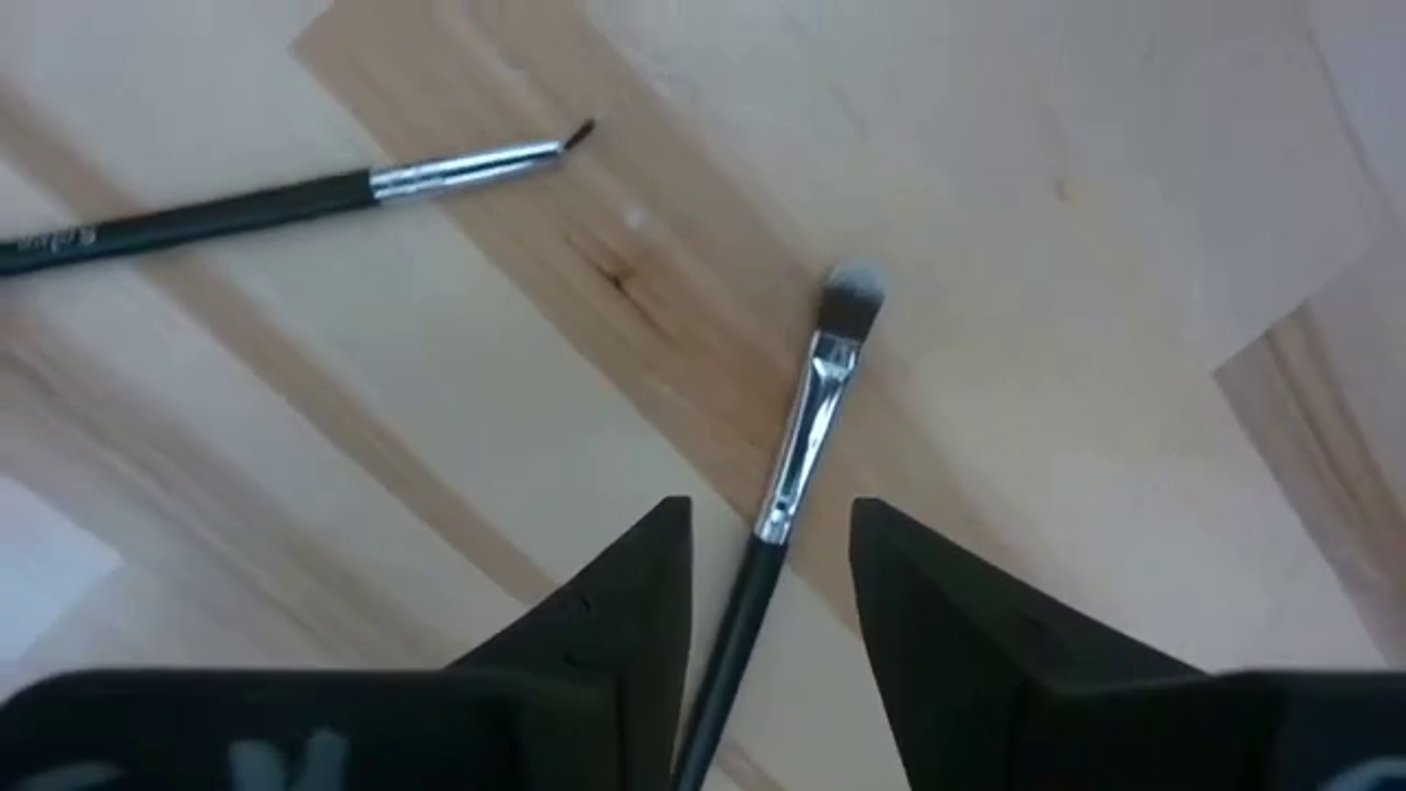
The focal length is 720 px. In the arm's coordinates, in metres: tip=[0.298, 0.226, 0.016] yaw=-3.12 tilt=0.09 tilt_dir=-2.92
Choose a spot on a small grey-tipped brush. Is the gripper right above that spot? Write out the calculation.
Small grey-tipped brush: pixel (851, 299)
Spot straight below the gripper: (753, 460)
Gap right in the image ≈ 0.017 m
Gap up in the image ≈ 0.029 m
Image right, in the arm's axes = (cos(yaw), sin(yaw)) = (cos(-3.12), sin(-3.12)) = (-1.000, -0.022)
Image up, in the arm's axes = (-sin(yaw), cos(yaw)) = (0.022, -1.000)
Move = gap right * image right + gap up * image up = 0.017 * (-1.000, -0.022) + 0.029 * (0.022, -1.000) = (-0.016, -0.029) m
New position = tip + move = (0.298, 0.226) + (-0.016, -0.029) = (0.282, 0.197) m
Length of the move = sqrt((-0.016)^2 + (-0.029)^2) = 0.033 m
Lined up (within 0.02 m)? 0.033 >= 0.02, so no
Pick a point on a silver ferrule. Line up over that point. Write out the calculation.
Silver ferrule: pixel (831, 361)
Spot straight below the gripper: (753, 460)
Gap right in the image ≈ 0.013 m
Gap up in the image ≈ 0.019 m
Image right, in the arm's axes = (cos(yaw), sin(yaw)) = (cos(-3.12), sin(-3.12)) = (-1.000, -0.022)
Image up, in the arm's axes = (-sin(yaw), cos(yaw)) = (0.022, -1.000)
Move = gap right * image right + gap up * image up = 0.013 * (-1.000, -0.022) + 0.019 * (0.022, -1.000) = (-0.013, -0.019) m
New position = tip + move = (0.298, 0.226) + (-0.013, -0.019) = (0.285, 0.207) m
Length of the move = sqrt((-0.013)^2 + (-0.019)^2) = 0.023 m
Lined up to begin with (within 0.02 m)? 0.023 >= 0.02, so no
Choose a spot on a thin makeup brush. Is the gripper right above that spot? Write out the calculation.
Thin makeup brush: pixel (354, 190)
Spot straight below the gripper: (753, 460)
Gap right in the image ≈ -0.062 m
Gap up in the image ≈ 0.048 m
Image right, in the arm's axes = (cos(yaw), sin(yaw)) = (cos(-3.12), sin(-3.12)) = (-1.000, -0.022)
Image up, in the arm's axes = (-sin(yaw), cos(yaw)) = (0.022, -1.000)
Move = gap right * image right + gap up * image up = -0.062 * (-1.000, -0.022) + 0.048 * (0.022, -1.000) = (0.063, -0.047) m
New position = tip + move = (0.298, 0.226) + (0.063, -0.047) = (0.361, 0.179) m
Length of the move = sqrt(0.063^2 + (-0.047)^2) = 0.079 m
Lined up (within 0.02 m)? 0.079 >= 0.02, so no
